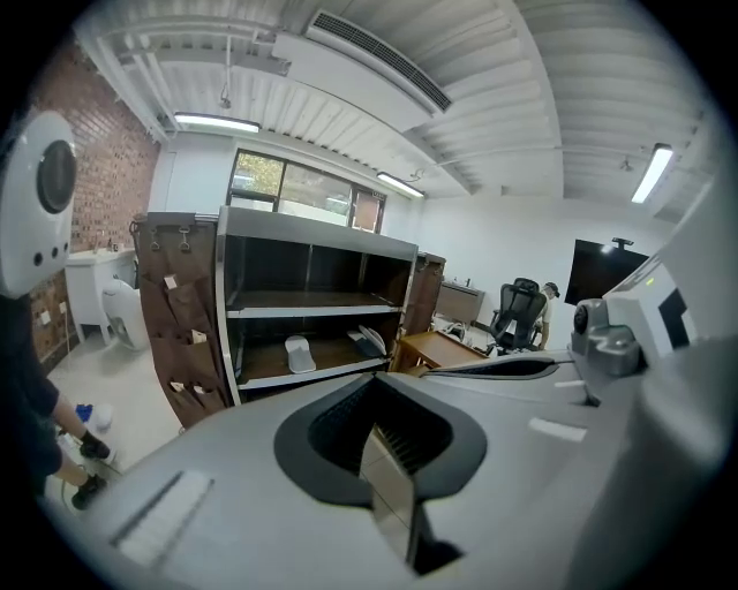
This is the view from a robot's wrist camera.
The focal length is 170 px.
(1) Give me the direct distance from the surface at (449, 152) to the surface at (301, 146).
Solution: Approx. 258 centimetres.
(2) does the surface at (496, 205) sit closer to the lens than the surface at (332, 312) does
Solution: No.
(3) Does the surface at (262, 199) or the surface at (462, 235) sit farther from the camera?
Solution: The surface at (462, 235).
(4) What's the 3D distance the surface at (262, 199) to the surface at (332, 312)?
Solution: Approx. 316 centimetres.
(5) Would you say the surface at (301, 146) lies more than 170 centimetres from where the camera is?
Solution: Yes.
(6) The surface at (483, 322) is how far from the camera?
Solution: Approx. 301 centimetres.
